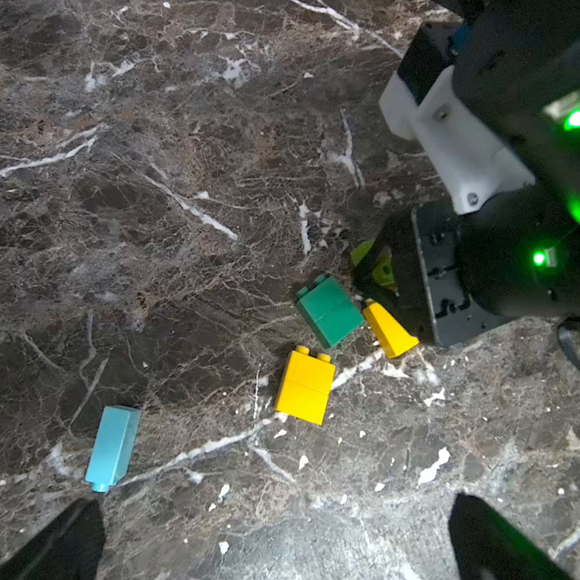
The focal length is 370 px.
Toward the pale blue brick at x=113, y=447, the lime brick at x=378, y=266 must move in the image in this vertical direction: down.
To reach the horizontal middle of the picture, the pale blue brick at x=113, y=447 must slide right.
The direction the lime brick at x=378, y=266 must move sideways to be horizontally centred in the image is left.
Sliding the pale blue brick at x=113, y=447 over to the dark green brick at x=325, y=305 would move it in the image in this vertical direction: up.
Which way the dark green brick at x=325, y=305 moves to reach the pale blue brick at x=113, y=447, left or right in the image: left.
